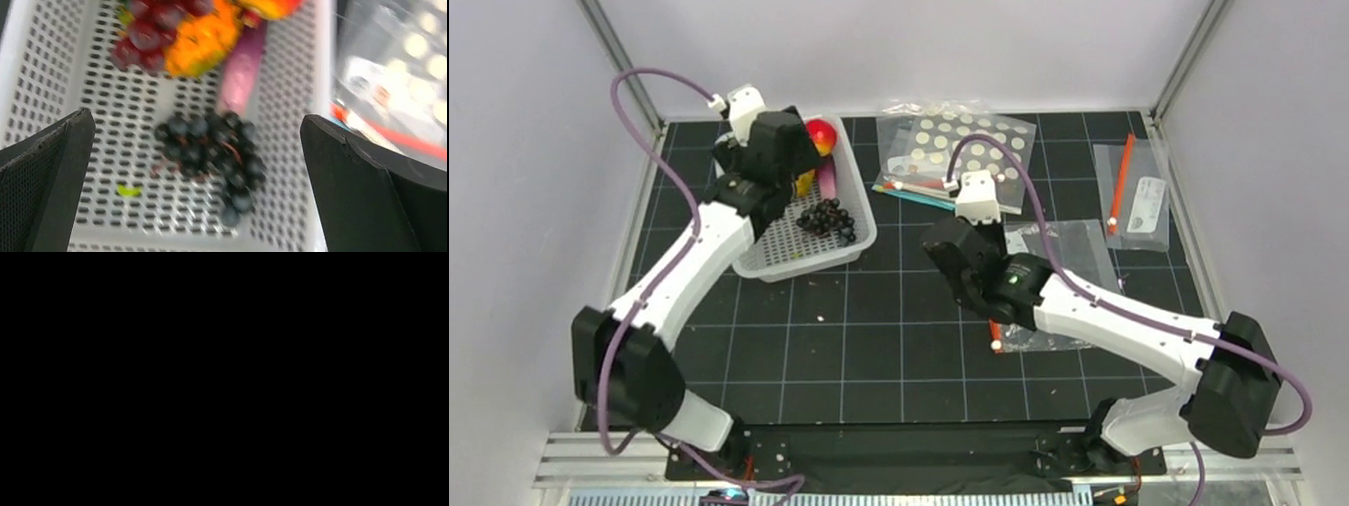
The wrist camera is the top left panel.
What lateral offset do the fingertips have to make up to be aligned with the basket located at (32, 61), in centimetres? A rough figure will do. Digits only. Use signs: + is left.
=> 13
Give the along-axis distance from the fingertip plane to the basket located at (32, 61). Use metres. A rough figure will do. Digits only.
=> 0.11
